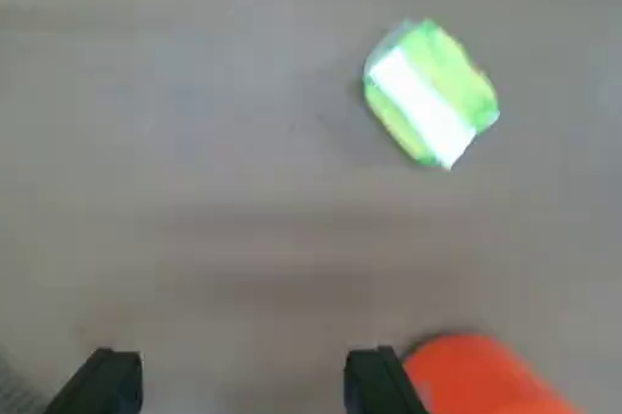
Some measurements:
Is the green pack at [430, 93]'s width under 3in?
No

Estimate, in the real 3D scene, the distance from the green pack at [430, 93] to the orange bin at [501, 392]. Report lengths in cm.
~31.0cm

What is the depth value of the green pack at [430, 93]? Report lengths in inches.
19.9in or so.

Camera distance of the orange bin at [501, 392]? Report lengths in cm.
46.1cm or so.

